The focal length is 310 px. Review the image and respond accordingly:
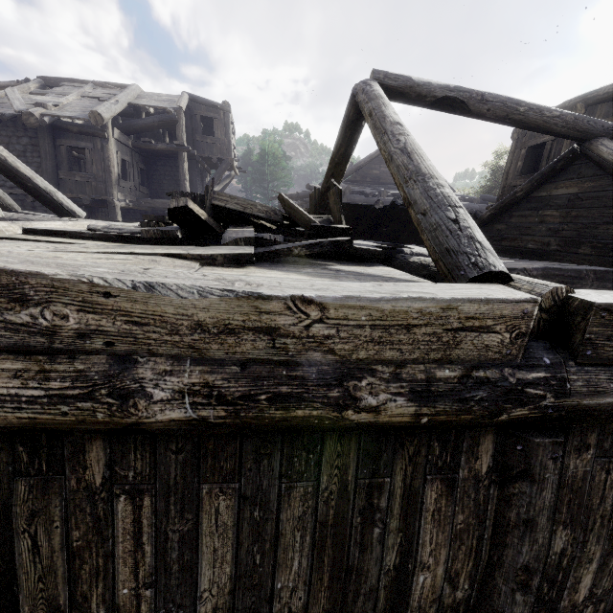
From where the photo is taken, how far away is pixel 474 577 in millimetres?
2168

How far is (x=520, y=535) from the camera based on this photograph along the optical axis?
202cm

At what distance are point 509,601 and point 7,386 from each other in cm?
330

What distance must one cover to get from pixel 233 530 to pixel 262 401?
0.94 meters

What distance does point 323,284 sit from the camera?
192 centimetres

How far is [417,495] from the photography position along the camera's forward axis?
2.01 meters

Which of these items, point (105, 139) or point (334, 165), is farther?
point (105, 139)

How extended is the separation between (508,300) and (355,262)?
7.48 ft

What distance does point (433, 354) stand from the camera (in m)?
1.79

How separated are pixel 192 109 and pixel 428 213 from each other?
19.0 metres

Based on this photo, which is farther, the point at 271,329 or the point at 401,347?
the point at 401,347

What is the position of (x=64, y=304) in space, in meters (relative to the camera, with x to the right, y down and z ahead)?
(-1.17, -0.01, 1.48)

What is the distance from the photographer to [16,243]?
2730 mm

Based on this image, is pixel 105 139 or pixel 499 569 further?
pixel 105 139

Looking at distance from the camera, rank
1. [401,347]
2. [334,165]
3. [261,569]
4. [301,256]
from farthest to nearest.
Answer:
[334,165] > [301,256] > [261,569] > [401,347]

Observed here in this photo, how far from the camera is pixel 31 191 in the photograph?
21.9 ft

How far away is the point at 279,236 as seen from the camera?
156 inches

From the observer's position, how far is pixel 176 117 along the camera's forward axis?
49.2 feet

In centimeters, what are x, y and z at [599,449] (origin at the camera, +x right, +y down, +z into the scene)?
(204, 100, 214)

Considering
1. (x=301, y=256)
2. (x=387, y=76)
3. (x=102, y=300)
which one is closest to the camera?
(x=102, y=300)

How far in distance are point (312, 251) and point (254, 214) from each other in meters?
1.65

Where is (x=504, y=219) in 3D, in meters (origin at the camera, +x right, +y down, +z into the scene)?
(5.27, -2.31, 8.17)

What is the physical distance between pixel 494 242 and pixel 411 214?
6.66 meters
